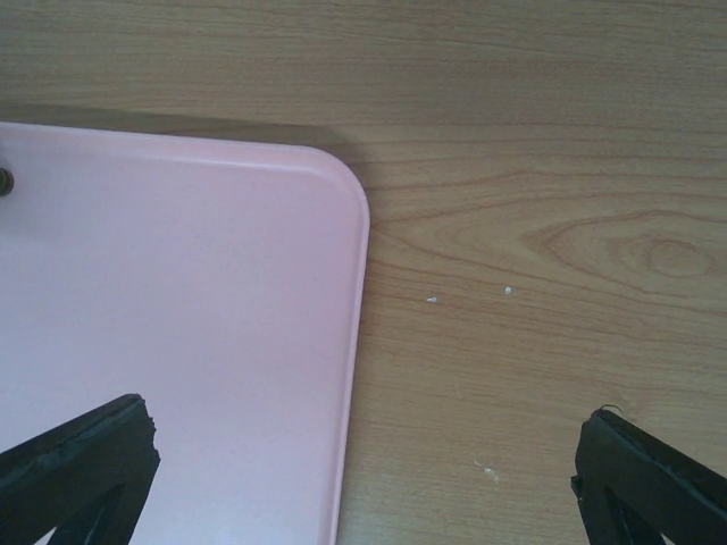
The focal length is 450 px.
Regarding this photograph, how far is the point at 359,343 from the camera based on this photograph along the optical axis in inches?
8.33

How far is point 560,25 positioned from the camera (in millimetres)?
213

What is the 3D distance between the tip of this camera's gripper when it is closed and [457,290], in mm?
125

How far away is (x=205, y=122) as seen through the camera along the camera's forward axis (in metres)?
0.223

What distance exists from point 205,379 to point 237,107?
0.136 m

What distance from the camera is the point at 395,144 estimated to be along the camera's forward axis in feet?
0.706

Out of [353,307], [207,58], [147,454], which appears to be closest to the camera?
[147,454]

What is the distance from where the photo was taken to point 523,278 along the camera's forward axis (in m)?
0.208

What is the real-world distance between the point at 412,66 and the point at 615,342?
16.2cm

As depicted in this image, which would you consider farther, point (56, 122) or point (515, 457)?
point (56, 122)

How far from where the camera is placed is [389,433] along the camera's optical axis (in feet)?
0.685

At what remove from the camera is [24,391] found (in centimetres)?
22.0

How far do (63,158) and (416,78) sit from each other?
0.183 metres

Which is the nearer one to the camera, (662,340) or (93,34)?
(662,340)

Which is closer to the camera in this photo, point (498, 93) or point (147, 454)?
point (147, 454)

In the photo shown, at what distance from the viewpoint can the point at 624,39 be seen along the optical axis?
210 millimetres

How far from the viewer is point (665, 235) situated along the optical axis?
0.205m

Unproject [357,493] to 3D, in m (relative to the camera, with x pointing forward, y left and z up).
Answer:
(0.208, 0.003, -0.104)

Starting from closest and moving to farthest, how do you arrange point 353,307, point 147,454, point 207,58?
point 147,454
point 353,307
point 207,58

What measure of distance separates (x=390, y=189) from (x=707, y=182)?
0.483 ft

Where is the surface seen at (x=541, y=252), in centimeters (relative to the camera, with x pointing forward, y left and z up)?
(20.8, -8.3, 0.9)

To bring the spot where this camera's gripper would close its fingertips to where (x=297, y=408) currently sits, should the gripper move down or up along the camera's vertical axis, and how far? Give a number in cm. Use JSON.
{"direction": "down", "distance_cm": 3.1}

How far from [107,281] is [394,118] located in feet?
0.536

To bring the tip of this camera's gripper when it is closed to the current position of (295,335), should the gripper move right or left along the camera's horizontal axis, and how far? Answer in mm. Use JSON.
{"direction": "left", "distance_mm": 34}

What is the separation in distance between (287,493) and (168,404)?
2.82 inches

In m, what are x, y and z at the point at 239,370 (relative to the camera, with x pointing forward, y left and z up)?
(0.214, 0.060, -0.048)

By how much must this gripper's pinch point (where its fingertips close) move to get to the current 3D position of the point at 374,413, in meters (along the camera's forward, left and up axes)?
(0.114, -0.004, -0.033)
